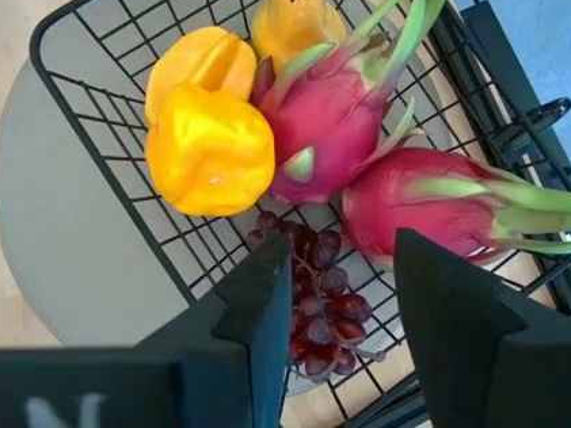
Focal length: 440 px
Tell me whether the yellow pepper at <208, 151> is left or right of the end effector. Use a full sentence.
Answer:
The yellow pepper at <208, 151> lies to the gripper's left.
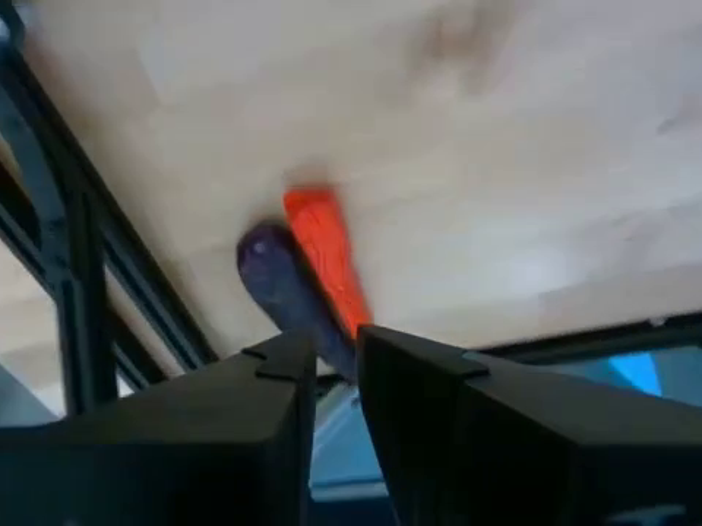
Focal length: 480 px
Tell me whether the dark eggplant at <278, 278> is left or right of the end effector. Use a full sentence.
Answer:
The dark eggplant at <278, 278> lies to the gripper's left.
